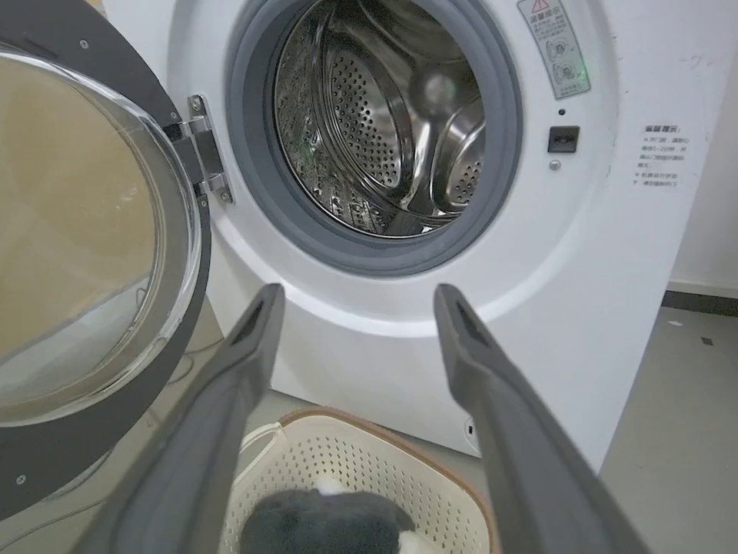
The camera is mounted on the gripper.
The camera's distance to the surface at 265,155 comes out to 495 millimeters.
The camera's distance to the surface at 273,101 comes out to 495 millimeters.
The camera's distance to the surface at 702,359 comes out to 710 millimeters.
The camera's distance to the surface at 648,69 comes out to 259 millimeters.
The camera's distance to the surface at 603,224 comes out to 324 millimeters.
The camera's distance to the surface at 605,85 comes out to 285 millimeters.
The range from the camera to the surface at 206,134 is 466 millimeters.
